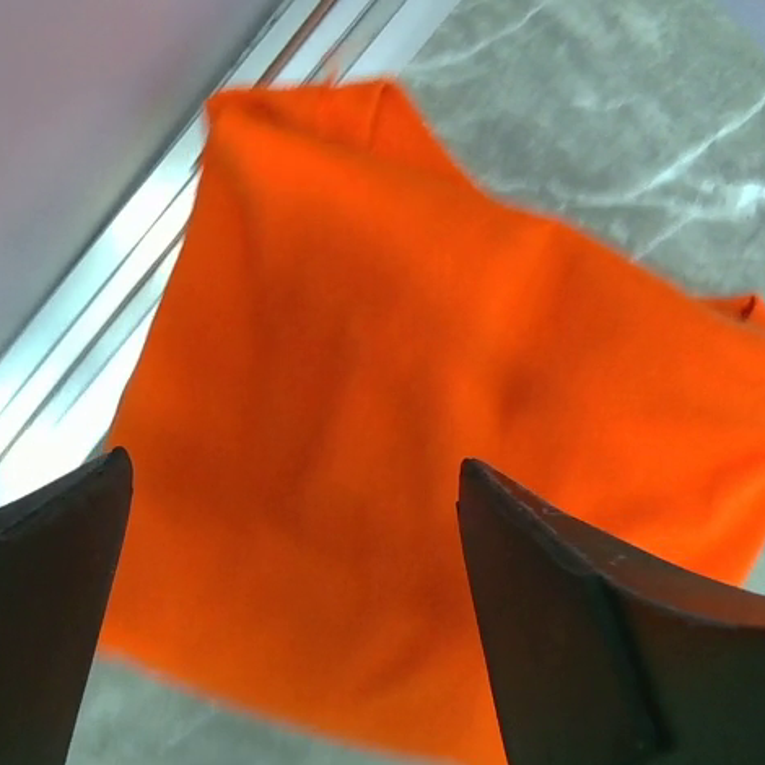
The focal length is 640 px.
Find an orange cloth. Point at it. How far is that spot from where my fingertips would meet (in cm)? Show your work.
Where the fingertips would meet: at (292, 470), depth ≈ 14.9 cm
Orange cloth: at (370, 324), depth ≈ 22.4 cm
Forward = object depth − fingertip depth = 22.4 − 14.9 = 7.5 cm
Right of the fingertips ≈ 2.4 cm
Down from the fingertips ≈ -4.2 cm
Distance = √(forward² + right² + down²) = √(7.5² + 2.4² + (-4.2)²) = 8.9 cm
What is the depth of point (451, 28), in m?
0.227
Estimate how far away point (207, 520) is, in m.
0.225
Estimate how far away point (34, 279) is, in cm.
21.6
